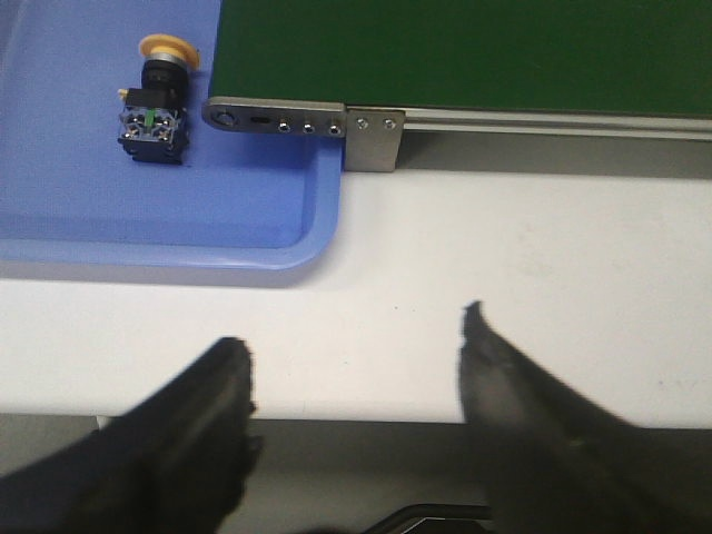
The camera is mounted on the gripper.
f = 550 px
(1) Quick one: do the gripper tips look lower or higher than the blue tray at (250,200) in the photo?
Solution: In the photo, the gripper tips appear lower than the blue tray at (250,200).
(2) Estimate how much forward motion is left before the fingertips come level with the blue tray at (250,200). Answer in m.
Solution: About 0.242 m along the axis.
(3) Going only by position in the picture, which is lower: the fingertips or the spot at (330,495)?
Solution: In the picture, the spot at (330,495) appears lower than the fingertips.
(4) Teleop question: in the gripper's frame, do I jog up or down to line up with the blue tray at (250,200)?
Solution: You'd move down.
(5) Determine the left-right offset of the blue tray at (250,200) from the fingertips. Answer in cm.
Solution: Should be 6.4 cm left.
